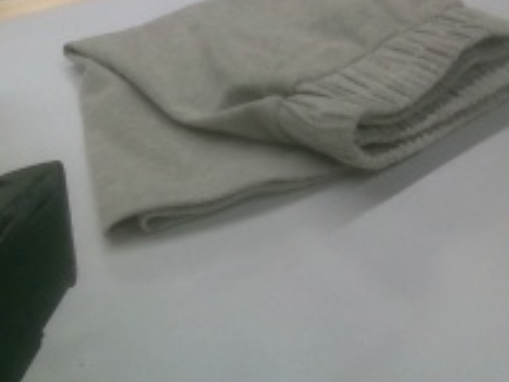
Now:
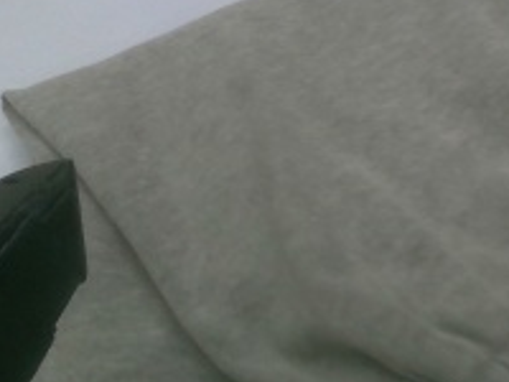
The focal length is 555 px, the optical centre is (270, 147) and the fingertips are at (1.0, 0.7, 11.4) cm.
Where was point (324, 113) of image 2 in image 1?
[239, 36]
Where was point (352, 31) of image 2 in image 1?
[257, 8]
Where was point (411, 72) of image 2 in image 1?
[288, 19]
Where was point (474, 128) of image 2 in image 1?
[319, 34]
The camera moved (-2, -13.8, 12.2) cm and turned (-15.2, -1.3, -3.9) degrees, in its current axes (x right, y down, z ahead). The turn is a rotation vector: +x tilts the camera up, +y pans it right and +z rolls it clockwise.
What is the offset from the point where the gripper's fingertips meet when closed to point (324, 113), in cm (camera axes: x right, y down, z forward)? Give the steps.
Same point in image 1: (239, 36)
Lens distortion: small
With the camera's turn undone = (239, 36) rotated by (15.2, 1.3, 3.9) degrees = (263, -131)
Shift in y = -131 - 113 = -244 px
Pixels from centre = -131 - 147 = -278 px
Depth = (focal length * move down - pixels from centre * move ahead) / shift = (555 * (-13.8) - (-278) * 12.2) / (-244) = (-7659 - (-3391.6)) / (-244) = -4267.4 / (-244) = 17.5 cm
Right of the camera = (x - centre x) * depth / focal length = (324 - 270) * 17.5 / 555 = 1.7 cm
Down from the camera = (y - centre y) * depth / focal length = (113 - 147) * 17.5 / 555 = -1.1 cm
From the fingertips = (right, down, depth) - fingertips = (1.7, -1.1, 17.5) - (1.0, 0.7, 11.4) = (0.7, -1.8, 6.1) cm
Between the fingers? no
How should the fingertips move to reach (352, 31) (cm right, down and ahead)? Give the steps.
Same point in image 1: (257, 8)
Lens distortion: small
With the camera's turn undone = (257, 8) rotated by (15.2, 1.3, 3.9) degrees = (285, -164)
Shift in y = -164 - 31 = -195 px
Pixels from centre = -164 - 147 = -311 px
Depth = (focal length * move down - pixels from centre * move ahead) / shift = (555 * (-13.8) - (-311) * 12.2) / (-195) = (-7659 - (-3794.2)) / (-195) = -3864.8 / (-195) = 19.8 cm
Right of the camera = (x - centre x) * depth / focal length = (352 - 270) * 19.8 / 555 = 2.9 cm
Down from the camera = (y - centre y) * depth / focal length = (31 - 147) * 19.8 / 555 = -4.1 cm
From the fingertips = (right, down, depth) - fingertips = (2.9, -4.1, 19.8) - (1.0, 0.7, 11.4) = (1.9, -4.8, 8.4) cm
Between the fingers? no
